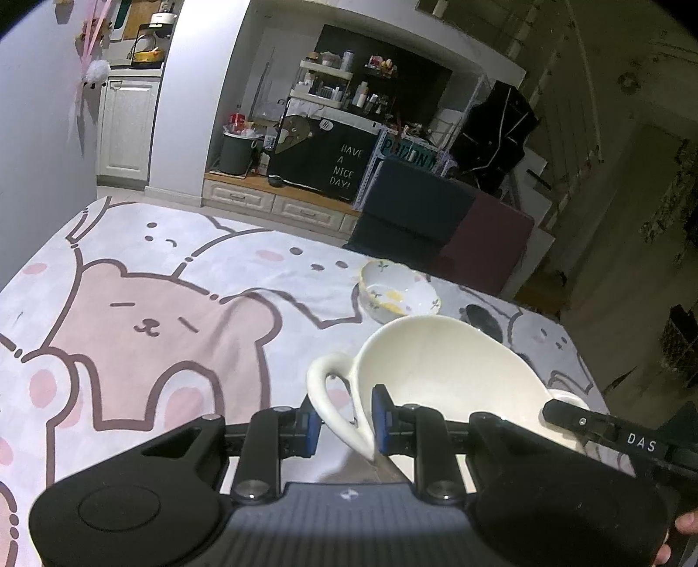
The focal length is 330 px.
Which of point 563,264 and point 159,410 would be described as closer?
point 159,410

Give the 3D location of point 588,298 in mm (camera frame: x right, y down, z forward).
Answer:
(2284, -199, 2479)

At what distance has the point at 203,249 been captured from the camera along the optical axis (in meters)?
0.506

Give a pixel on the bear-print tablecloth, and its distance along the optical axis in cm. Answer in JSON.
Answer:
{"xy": [153, 332], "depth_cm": 35.8}

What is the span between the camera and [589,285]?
249.4cm

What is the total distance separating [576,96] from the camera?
4.714 feet

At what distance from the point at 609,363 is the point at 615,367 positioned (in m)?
0.075

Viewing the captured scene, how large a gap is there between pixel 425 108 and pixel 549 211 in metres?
1.225

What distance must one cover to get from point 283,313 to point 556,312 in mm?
3141

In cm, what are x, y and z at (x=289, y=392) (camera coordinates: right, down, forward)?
(-6.9, 8.7, 37.4)

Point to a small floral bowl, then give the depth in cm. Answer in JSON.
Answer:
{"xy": [399, 292], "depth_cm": 60.0}

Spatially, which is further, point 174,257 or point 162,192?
point 162,192

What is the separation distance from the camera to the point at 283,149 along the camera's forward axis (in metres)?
1.882

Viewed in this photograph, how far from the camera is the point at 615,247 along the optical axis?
2.180 m

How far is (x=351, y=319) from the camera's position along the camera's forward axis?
507 mm

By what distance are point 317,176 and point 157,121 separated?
1165 millimetres

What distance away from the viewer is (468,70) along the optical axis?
1.560 metres

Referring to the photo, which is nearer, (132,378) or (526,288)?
(132,378)

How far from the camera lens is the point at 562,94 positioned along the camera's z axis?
1451 mm

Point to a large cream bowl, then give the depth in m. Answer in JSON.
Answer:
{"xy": [441, 371], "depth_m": 0.218}
